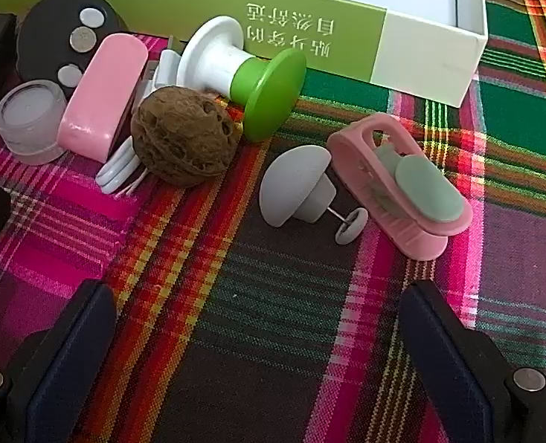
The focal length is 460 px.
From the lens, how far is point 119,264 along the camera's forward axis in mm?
130

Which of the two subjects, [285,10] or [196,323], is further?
[285,10]

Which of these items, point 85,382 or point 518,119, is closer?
point 85,382

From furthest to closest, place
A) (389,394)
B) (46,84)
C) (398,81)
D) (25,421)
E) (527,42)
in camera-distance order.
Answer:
(527,42), (398,81), (46,84), (389,394), (25,421)

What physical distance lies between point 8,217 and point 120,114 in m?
0.052

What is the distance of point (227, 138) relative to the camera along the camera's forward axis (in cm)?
13.4

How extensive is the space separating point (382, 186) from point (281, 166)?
0.094 feet

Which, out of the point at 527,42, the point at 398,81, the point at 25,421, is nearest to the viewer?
the point at 25,421

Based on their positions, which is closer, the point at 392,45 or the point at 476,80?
the point at 392,45

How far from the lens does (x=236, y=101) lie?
0.141 m

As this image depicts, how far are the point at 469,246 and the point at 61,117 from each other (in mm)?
140

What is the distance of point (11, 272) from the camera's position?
0.126m

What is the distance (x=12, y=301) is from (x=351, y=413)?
0.102 m

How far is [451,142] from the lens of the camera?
15.6 cm

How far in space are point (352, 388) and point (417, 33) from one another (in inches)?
4.55

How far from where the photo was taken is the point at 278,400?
0.112 m

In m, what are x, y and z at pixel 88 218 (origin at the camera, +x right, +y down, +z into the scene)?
(-0.059, 0.000, 0.137)

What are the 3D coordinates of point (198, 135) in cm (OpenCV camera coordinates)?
(-2.1, -2.4, 12.5)

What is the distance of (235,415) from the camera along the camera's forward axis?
0.109 meters

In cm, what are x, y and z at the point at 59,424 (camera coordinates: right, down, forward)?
(-4.0, 4.1, 7.6)

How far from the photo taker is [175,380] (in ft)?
0.372

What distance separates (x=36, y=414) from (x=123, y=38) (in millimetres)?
128

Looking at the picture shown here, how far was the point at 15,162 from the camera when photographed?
14.8cm
